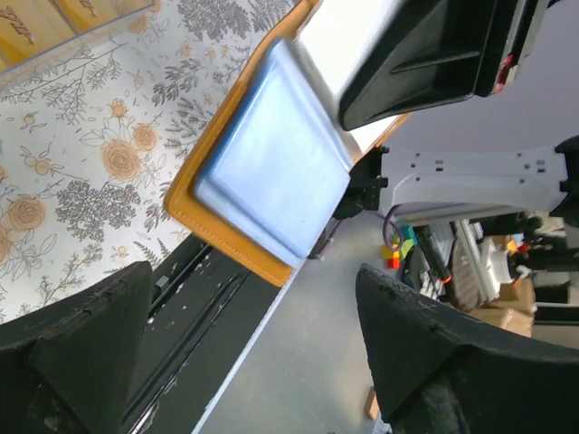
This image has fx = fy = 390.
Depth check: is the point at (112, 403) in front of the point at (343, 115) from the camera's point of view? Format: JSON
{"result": true}

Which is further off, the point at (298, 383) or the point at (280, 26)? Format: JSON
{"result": "point at (298, 383)"}

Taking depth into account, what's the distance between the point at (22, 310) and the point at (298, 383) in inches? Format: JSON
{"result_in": 14.6}

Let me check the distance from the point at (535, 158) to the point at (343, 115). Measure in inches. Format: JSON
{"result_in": 14.5}

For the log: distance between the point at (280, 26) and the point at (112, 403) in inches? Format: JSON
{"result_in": 5.6}

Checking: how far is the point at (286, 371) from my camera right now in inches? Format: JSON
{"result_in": 20.5}

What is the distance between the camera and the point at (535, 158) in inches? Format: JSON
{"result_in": 18.1}

